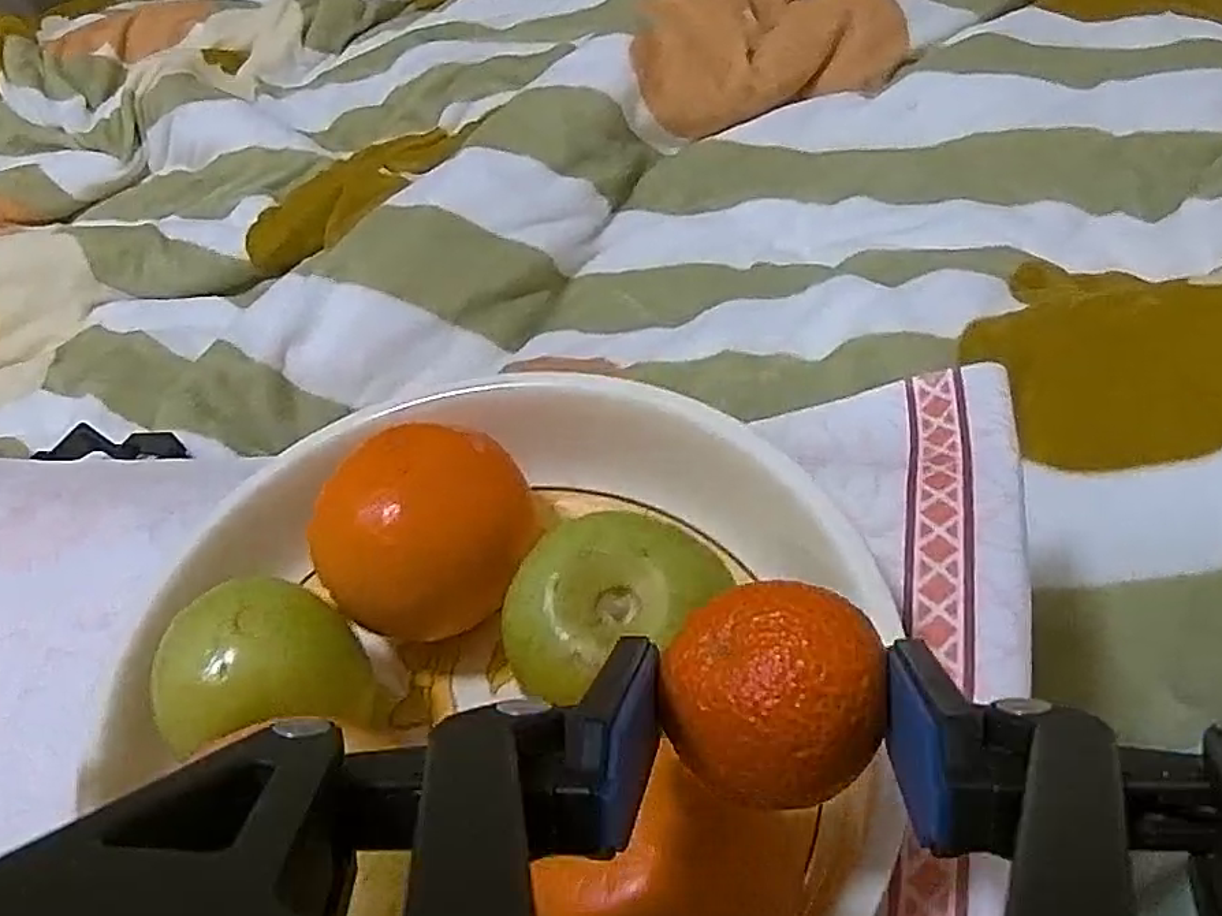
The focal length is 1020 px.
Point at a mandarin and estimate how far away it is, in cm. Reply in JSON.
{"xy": [775, 695], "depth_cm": 12.8}
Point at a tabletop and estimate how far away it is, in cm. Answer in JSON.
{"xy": [28, 620], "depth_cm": 27.2}
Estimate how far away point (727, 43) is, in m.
0.749
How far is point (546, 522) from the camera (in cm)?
24.8
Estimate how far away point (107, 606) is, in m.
0.273
